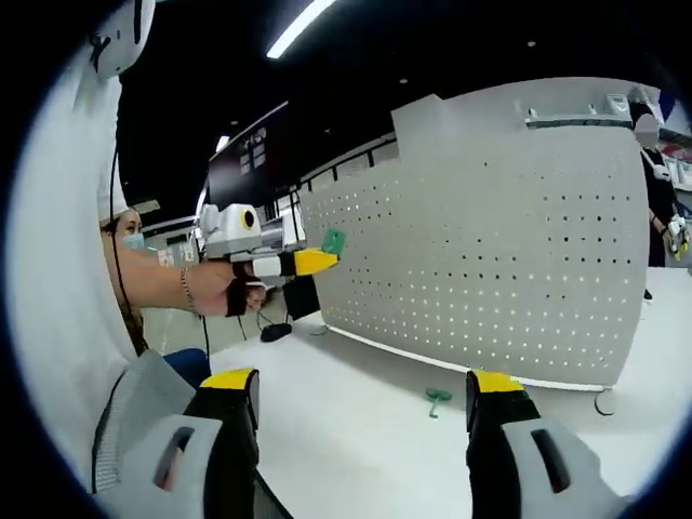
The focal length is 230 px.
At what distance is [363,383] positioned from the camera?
0.38m

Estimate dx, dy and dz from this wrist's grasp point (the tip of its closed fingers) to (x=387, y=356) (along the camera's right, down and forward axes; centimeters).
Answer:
(4.9, 13.6, 33.0)

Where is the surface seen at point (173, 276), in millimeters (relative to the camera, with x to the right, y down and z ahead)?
(-247, 14, 231)

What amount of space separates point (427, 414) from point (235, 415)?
30.5 centimetres

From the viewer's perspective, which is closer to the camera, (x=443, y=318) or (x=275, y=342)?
(x=443, y=318)

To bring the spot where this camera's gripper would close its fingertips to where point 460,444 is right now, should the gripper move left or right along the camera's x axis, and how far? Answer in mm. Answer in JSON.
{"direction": "right", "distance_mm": 116}

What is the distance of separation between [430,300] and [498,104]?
2.85 metres

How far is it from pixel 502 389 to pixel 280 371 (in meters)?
0.48

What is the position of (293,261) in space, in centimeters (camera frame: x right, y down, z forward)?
(-7.4, -0.5, 25.3)

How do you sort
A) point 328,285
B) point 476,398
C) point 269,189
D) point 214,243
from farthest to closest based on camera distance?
point 269,189
point 328,285
point 214,243
point 476,398

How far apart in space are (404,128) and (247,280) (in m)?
3.11

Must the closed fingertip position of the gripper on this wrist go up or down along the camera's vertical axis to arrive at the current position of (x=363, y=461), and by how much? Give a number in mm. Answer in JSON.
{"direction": "down", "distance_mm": 190}

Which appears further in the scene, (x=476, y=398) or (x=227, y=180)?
(x=227, y=180)

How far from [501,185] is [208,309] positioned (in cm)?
42.4

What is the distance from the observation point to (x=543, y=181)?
20.2cm

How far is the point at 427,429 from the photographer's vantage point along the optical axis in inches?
9.66

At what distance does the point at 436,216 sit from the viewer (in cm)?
33.2

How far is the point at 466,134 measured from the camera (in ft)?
7.32

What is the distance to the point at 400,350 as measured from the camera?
46.4 cm

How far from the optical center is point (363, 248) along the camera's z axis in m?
0.46

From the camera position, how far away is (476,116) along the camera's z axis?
2.05 metres

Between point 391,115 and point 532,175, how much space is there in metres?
3.20

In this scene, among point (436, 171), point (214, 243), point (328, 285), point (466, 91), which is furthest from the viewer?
point (466, 91)

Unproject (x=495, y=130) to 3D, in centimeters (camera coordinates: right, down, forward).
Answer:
(158.4, -157.5, 196.2)

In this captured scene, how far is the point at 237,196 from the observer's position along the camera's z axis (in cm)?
84.4

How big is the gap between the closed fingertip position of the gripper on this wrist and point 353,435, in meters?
0.23

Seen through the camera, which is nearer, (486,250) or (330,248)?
(330,248)
